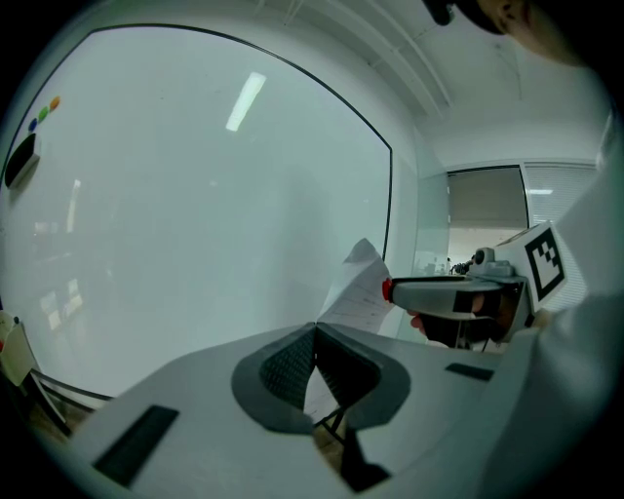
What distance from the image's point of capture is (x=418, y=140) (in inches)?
32.43

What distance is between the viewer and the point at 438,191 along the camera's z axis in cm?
100.1

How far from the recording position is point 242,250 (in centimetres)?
24.0

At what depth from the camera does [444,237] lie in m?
1.111

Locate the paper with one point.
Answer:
(356, 291)

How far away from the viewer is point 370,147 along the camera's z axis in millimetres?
435

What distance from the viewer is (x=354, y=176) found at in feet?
1.297

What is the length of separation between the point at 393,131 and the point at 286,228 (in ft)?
2.540

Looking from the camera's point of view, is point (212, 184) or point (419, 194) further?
point (419, 194)

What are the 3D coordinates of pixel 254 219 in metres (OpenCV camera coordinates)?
(-0.101, -0.052, 0.249)

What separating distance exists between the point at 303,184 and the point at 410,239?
71.9 cm

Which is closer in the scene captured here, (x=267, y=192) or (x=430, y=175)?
(x=267, y=192)

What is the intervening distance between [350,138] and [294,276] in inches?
16.68

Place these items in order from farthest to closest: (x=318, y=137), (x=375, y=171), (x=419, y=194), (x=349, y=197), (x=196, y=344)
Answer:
(x=419, y=194), (x=375, y=171), (x=349, y=197), (x=318, y=137), (x=196, y=344)

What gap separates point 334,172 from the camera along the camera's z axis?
0.350 meters

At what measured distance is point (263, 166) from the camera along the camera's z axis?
24.4 cm

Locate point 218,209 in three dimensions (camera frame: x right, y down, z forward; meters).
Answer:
(-0.150, -0.065, 0.210)

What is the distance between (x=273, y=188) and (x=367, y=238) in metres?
0.325
